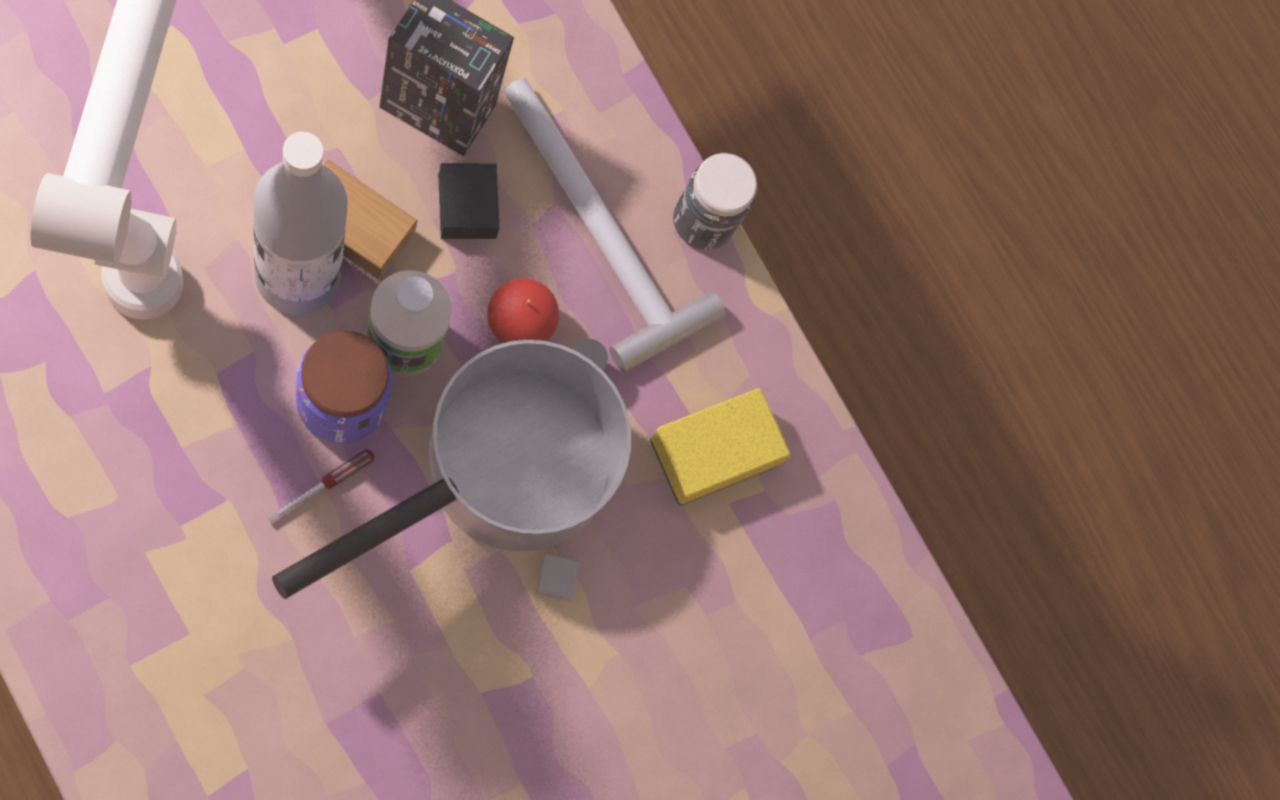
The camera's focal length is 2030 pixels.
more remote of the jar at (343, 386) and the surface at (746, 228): The surface at (746, 228).
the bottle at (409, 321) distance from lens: 171 centimeters.
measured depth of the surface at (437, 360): 183 centimeters.
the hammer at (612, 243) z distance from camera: 186 centimeters.
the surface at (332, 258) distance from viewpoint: 171 centimeters.
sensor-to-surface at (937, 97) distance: 276 centimeters.
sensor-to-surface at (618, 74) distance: 193 centimeters.
